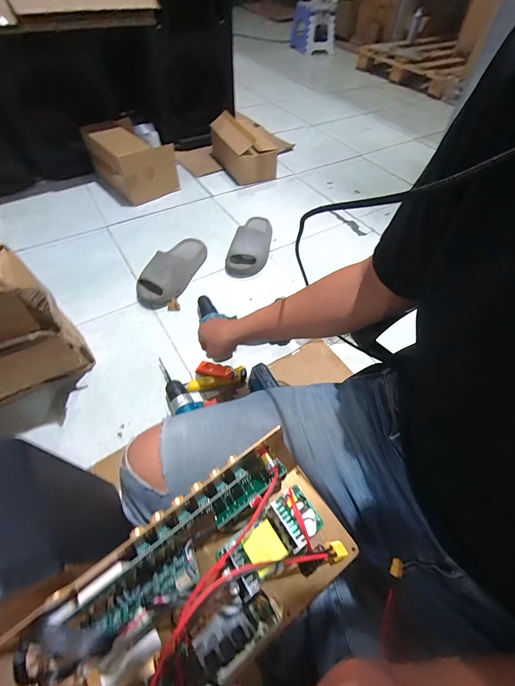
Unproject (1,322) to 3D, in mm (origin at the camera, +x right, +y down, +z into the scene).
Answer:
(-391, -34, 477)

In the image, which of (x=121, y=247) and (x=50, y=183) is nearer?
(x=121, y=247)

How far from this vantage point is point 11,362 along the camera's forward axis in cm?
59.0

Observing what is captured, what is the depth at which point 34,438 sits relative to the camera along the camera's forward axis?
614mm

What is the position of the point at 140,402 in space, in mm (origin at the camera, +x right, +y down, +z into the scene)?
(-262, 132, 693)

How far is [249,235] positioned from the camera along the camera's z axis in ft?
3.108

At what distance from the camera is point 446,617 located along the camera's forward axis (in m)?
0.294

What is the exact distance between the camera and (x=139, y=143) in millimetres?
1097

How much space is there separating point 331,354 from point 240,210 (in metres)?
0.769

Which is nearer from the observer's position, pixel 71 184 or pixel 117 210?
pixel 117 210

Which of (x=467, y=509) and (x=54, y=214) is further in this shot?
(x=54, y=214)

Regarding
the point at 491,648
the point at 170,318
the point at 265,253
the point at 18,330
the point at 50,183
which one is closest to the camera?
the point at 491,648

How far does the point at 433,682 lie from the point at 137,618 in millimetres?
248

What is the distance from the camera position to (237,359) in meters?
0.731

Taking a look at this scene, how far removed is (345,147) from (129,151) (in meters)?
1.143

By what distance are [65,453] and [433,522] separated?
62.7 centimetres

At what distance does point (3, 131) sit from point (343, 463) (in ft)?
5.185

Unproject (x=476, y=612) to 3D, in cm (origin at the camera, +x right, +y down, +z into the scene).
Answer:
(20.5, 24.9, 27.7)

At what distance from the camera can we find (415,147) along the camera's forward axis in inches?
61.83

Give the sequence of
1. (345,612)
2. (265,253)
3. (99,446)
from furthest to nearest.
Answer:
(265,253)
(99,446)
(345,612)

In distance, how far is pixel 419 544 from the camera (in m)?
0.318

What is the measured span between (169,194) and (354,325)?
1054mm

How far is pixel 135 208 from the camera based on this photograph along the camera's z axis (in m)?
1.134
